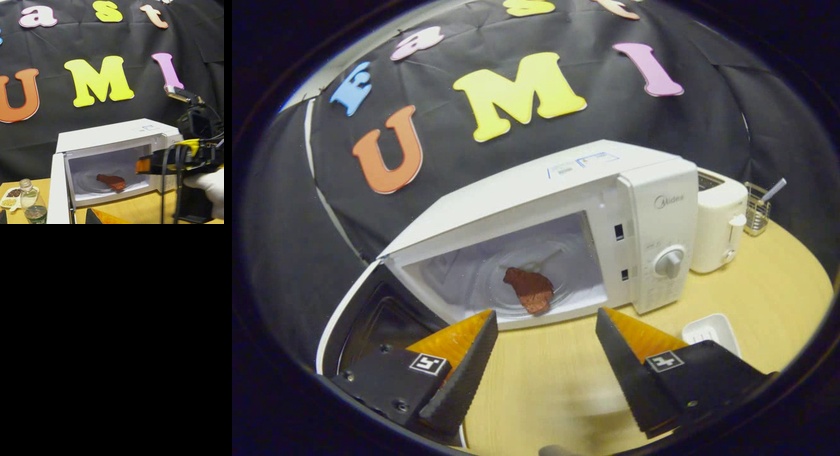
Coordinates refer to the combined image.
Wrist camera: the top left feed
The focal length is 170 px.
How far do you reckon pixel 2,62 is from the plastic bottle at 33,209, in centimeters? around 77.2 cm
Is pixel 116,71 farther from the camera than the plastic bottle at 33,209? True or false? true
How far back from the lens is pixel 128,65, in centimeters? around 91.0 cm
